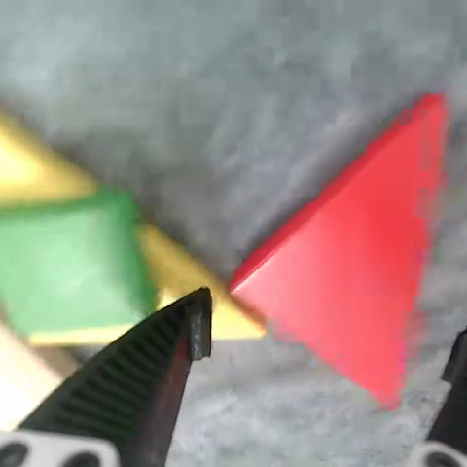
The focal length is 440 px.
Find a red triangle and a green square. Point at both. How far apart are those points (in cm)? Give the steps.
Red triangle: at (336, 276), depth ≈ 11.9 cm
Green square: at (63, 263), depth ≈ 10.3 cm
Difference in the image plane ≈ 6.7 cm
Depth difference = 11.9 − 10.3 = 1.6 cm
Total distance = √(difference in the image plane² + depth difference²) = √(6.7² + 1.6²) = 6.9 cm
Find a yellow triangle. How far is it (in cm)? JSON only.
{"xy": [11, 169], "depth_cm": 9.8}
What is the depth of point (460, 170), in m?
0.108
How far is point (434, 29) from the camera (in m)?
0.091
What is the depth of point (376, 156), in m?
0.101
